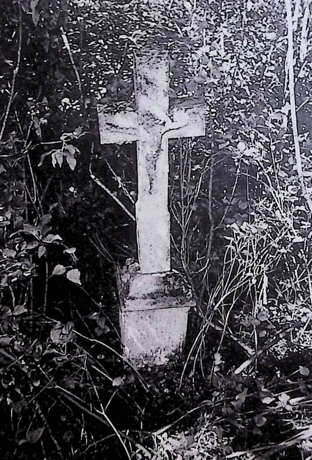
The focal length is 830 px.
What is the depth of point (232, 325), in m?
3.744
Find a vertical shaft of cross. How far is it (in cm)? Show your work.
Location: (153, 163)
Edge pixels: (153, 49), (153, 272)
Span in pixels = 272 - 49 = 223 px
True span ≈ 97.1 cm
Depth = focal length * true span / span in pixels = 830 * 97.1 / 223 = 361.4 cm
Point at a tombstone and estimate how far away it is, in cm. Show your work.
Location: (152, 213)
Edge pixels: (150, 49), (152, 362)
Span in pixels = sqrt((152 - 150)^2 + (362 - 49)^2) = 313 px
True span ≈ 137.7 cm
Depth = focal length * true span / span in pixels = 830 * 137.7 / 313 = 365.1 cm
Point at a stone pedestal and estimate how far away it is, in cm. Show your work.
Location: (151, 317)
Edge pixels: (137, 265), (157, 364)
Span in pixels = sqrt((157 - 137)^2 + (364 - 265)^2) = 101 px
True span ≈ 45.2 cm
Depth = focal length * true span / span in pixels = 830 * 45.2 / 101 = 371.4 cm
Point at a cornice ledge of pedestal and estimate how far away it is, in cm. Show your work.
Location: (152, 290)
Edge pixels: (118, 284), (191, 296)
Span in pixels = sqrt((191 - 118)^2 + (296 - 284)^2) = 74 px
True span ≈ 33.2 cm
Depth = focal length * true span / span in pixels = 830 * 33.2 / 74 = 372.4 cm
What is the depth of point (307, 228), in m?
3.750
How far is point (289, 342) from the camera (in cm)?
379.0
